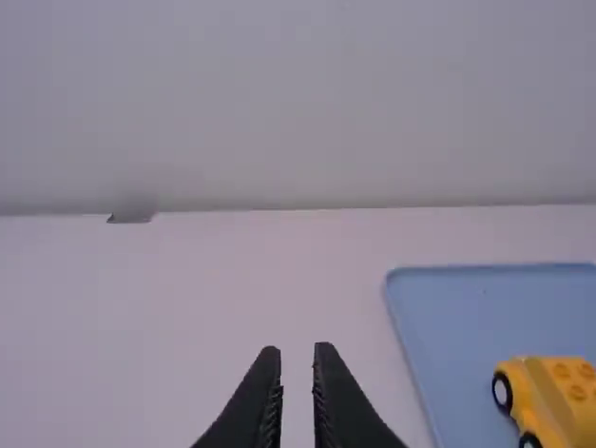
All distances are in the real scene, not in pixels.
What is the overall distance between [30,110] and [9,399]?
40.6cm

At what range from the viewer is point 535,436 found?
0.778 feet

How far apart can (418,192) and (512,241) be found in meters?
0.160

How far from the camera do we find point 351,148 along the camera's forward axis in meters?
0.571

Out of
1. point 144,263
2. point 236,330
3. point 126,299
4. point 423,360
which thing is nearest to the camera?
point 423,360

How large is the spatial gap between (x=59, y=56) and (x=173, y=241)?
0.288 metres

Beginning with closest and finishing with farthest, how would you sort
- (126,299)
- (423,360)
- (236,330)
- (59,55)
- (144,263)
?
1. (423,360)
2. (236,330)
3. (126,299)
4. (144,263)
5. (59,55)

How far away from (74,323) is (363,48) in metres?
0.479

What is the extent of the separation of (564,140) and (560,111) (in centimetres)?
4.9

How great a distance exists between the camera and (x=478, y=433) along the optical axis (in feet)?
0.892

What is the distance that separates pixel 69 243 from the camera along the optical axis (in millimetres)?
500

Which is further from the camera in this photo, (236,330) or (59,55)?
(59,55)

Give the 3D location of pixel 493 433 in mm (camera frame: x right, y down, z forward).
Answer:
(145, 155, 272)

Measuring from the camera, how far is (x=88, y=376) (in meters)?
0.318

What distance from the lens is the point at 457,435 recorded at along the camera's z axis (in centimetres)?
27.0

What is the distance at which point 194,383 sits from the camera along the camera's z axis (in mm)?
312

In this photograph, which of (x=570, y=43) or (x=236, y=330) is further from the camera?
(x=570, y=43)

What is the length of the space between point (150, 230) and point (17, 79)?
271mm

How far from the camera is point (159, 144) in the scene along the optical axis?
0.556 m

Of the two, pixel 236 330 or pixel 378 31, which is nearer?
pixel 236 330

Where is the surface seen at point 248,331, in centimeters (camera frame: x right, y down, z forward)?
(-4.8, 10.5, 36.4)

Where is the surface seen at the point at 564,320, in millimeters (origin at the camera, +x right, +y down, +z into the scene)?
(268, 97, 372)

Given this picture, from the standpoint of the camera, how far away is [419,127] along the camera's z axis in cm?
55.8
